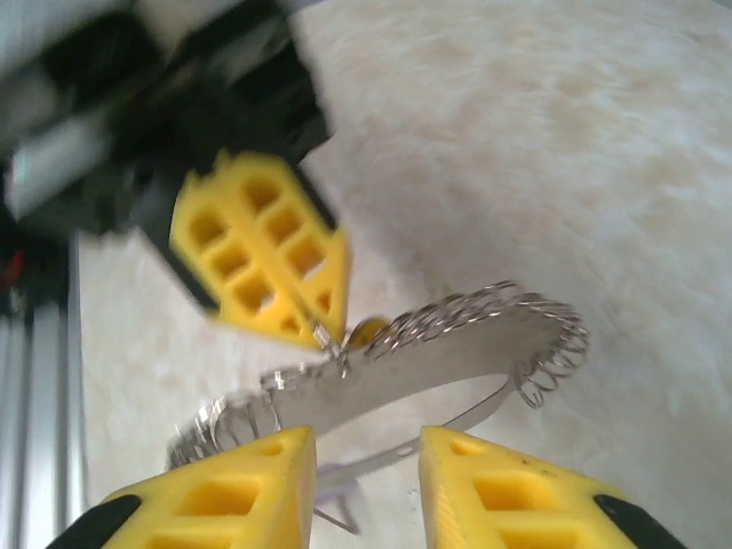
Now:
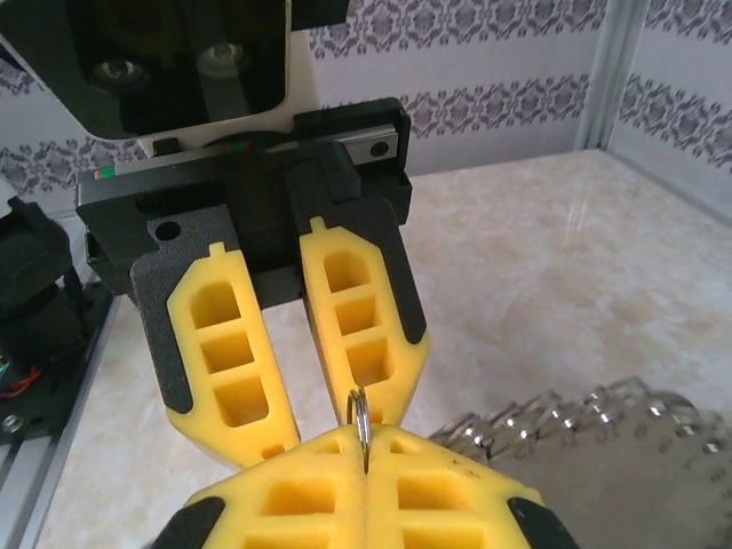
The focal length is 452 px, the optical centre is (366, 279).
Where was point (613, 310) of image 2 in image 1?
[560, 88]
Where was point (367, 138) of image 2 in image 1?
moved
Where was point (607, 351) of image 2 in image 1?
[557, 126]
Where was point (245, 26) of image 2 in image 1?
moved
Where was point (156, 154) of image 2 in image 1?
moved
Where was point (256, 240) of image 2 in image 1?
moved
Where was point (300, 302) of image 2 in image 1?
hidden
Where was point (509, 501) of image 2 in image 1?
on the gripper
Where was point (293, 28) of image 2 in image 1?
moved
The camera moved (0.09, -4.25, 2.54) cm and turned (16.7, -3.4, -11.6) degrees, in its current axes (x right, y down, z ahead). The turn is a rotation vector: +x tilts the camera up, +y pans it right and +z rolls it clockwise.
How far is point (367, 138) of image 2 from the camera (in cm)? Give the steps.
Same point in image 1: it moved, so can't triangulate
Depth by eye ≈ 13.6 cm
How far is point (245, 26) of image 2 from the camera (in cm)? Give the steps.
Same point in image 1: it moved, so can't triangulate
Depth by eye ≈ 7.8 cm
